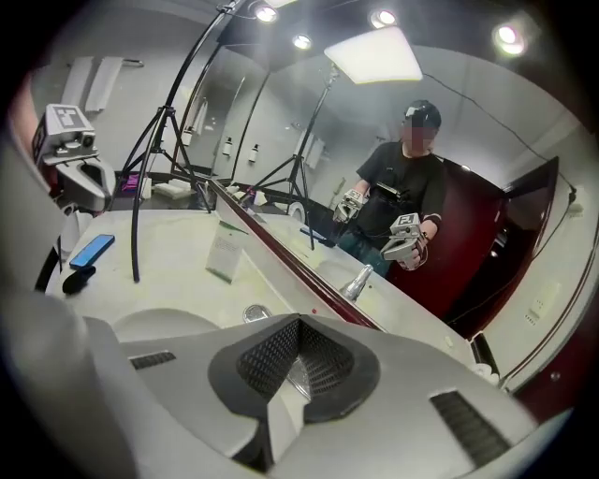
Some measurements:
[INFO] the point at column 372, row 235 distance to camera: 80.0 centimeters.
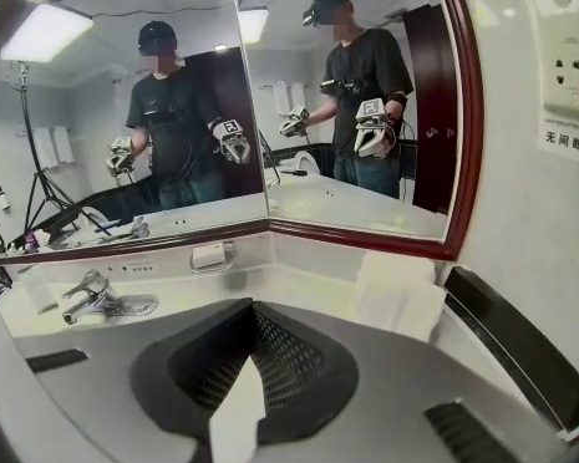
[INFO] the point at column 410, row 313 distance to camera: 25.7 centimeters.
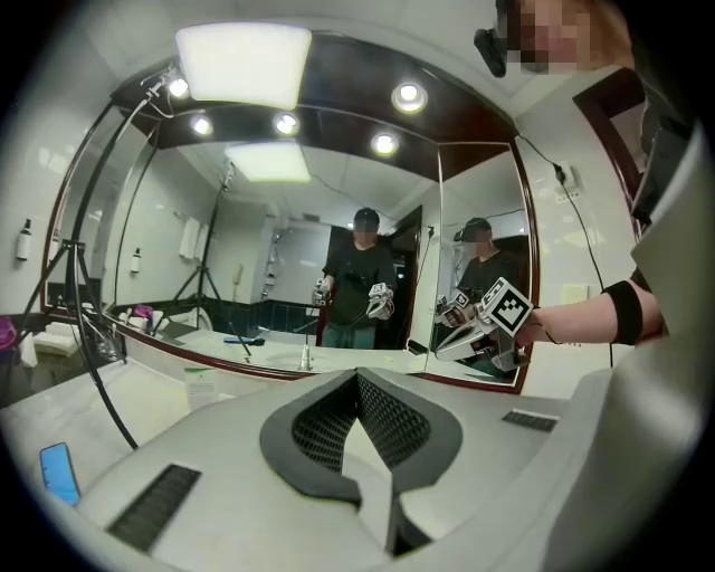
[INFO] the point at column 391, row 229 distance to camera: 184.4 centimeters.
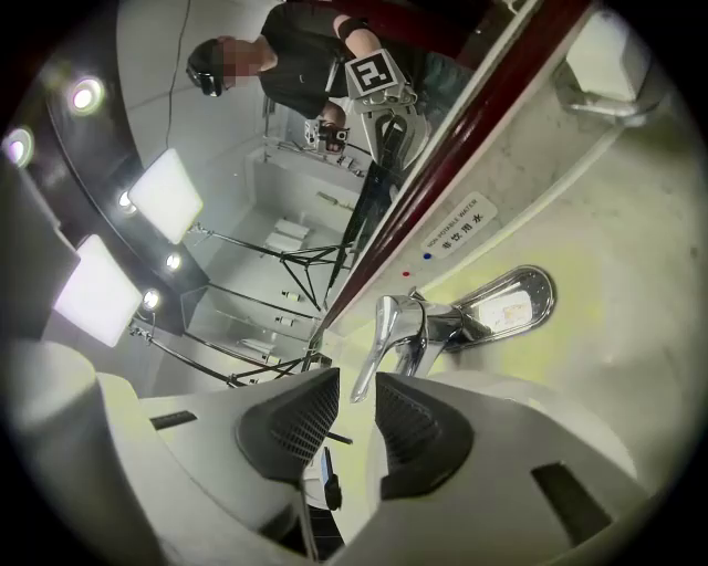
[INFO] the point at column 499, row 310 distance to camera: 14.8 centimeters.
